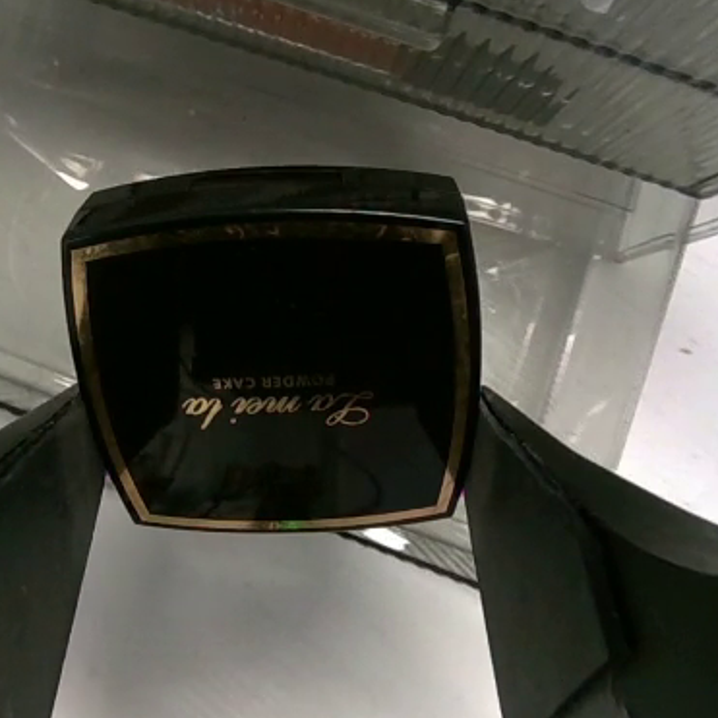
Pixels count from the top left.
Do you know how wide the dark rounded-square compact seen at (269, 355) is?
My estimate is 0.068m.

Can you tell how far the dark rounded-square compact seen at (269, 355) is from the camera?
Estimated at 0.125m.

